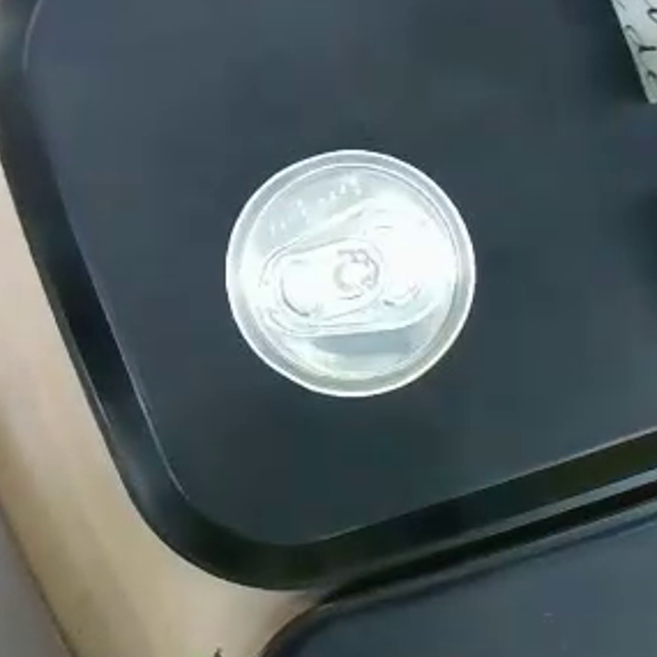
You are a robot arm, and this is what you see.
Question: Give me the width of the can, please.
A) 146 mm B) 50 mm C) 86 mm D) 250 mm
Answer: C

